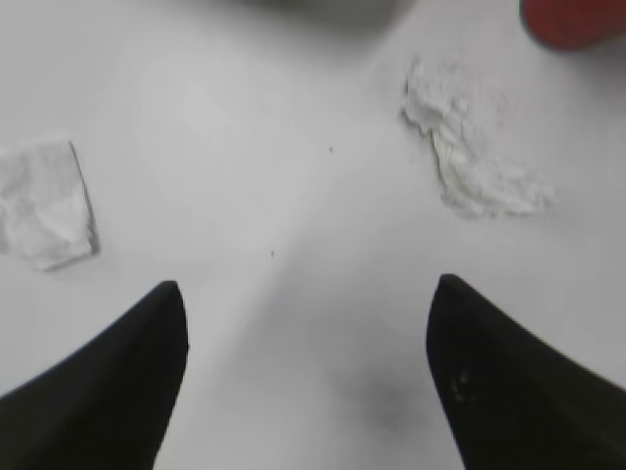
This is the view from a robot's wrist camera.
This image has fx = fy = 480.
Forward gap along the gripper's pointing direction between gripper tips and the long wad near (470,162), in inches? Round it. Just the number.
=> 6
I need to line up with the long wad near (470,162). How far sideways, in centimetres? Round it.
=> 9 to the right
